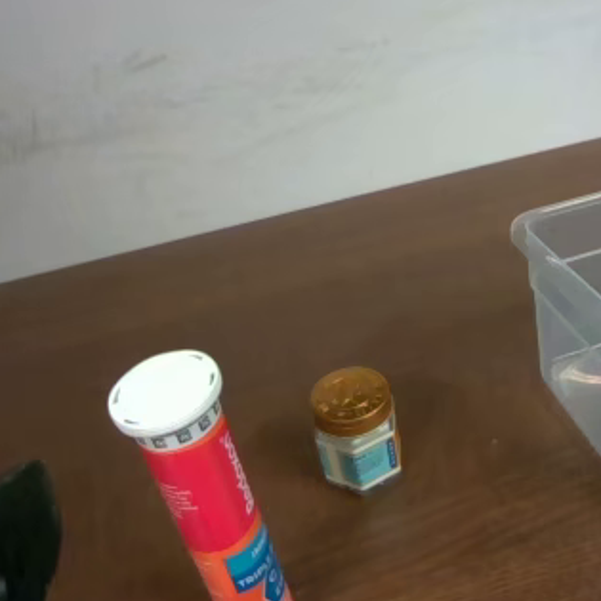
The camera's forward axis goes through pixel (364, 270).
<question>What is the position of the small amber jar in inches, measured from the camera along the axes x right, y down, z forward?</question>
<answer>-0.2, 2.3, 11.6</answer>
